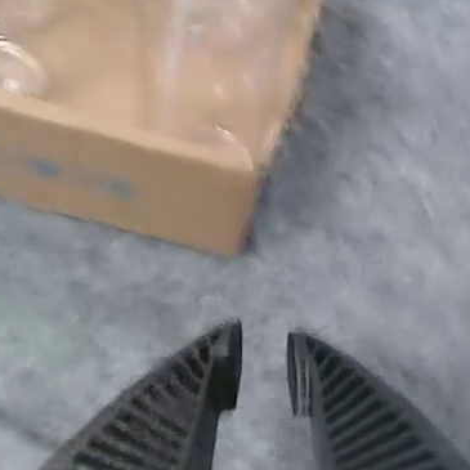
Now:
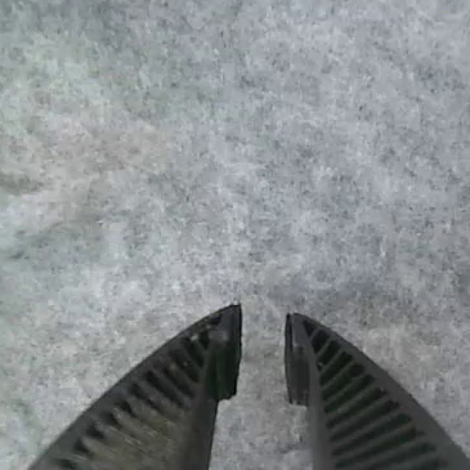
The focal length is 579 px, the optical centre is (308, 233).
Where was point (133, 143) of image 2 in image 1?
hidden
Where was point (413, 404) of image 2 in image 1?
on the gripper
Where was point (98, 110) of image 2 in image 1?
hidden
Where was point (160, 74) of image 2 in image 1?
hidden
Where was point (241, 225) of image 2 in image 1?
out of view
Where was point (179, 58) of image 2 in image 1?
hidden
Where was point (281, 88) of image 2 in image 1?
hidden
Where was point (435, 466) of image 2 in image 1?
on the gripper
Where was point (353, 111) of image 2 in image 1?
hidden
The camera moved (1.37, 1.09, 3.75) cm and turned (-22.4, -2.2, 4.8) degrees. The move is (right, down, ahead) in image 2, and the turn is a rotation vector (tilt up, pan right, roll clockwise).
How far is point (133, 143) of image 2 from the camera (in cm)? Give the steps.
Same point in image 1: hidden, so can't triangulate
Depth by eye ≈ 14.8 cm
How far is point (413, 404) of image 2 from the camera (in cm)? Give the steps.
Same point in image 1: it moves with the camera, so can't triangulate
Depth by eye ≈ 10.2 cm
